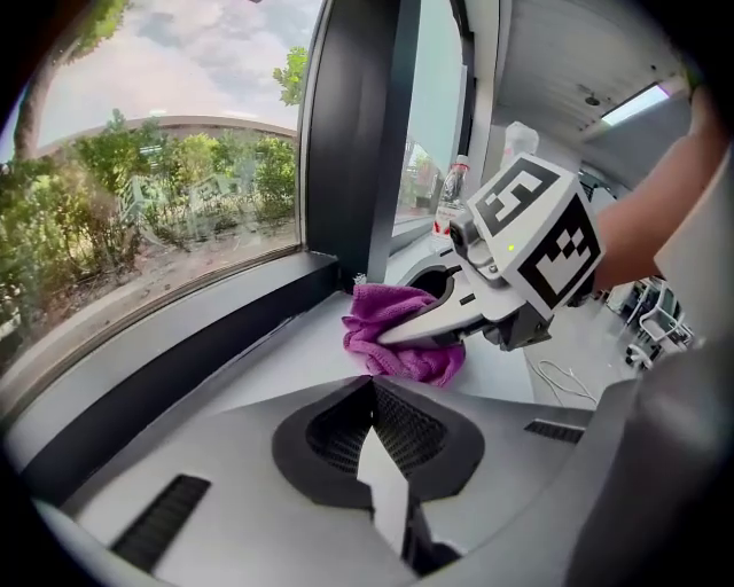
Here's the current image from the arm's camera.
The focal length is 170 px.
The camera is separated from the cloth at pixel (422, 362) by 14.8 centimetres.
The camera is separated from the spot at (376, 209) by 19.8 centimetres.
The camera is separated from the spot at (368, 307) by 15.4 centimetres.
The camera is separated from the spot at (506, 343) by 11.2 centimetres.
The camera is separated from the spot at (494, 150) by 157.8 centimetres.
